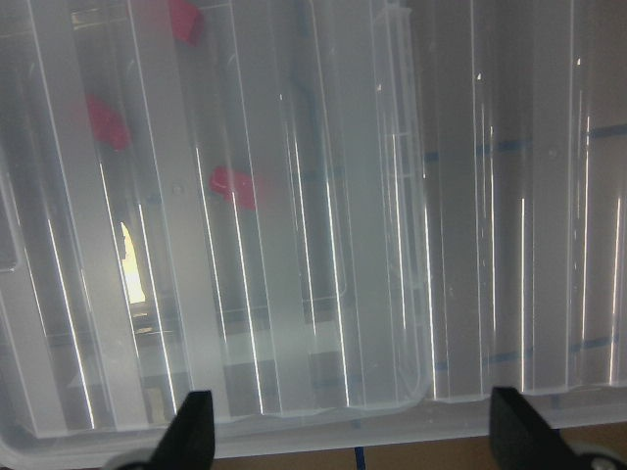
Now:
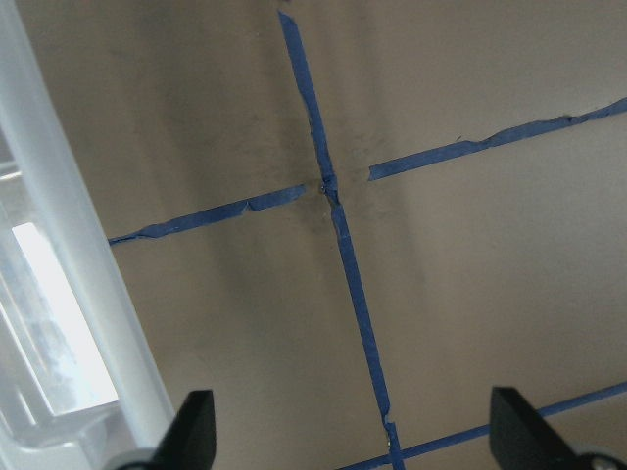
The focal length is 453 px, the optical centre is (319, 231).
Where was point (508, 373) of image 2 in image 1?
out of view
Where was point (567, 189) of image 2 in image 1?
out of view
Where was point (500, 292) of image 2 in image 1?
out of view
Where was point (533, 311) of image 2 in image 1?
out of view
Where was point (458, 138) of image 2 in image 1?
out of view
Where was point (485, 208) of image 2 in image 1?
out of view
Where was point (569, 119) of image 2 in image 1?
out of view
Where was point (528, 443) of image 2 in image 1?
on the gripper
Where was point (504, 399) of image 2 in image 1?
on the gripper
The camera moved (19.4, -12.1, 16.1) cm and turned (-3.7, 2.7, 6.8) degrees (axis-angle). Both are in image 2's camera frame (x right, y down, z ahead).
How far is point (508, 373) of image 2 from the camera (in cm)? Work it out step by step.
Same point in image 1: out of view, so can't triangulate
Depth ≈ 37.4 cm
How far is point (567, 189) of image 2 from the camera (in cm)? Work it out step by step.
Same point in image 1: out of view, so can't triangulate
Depth ≈ 33.8 cm
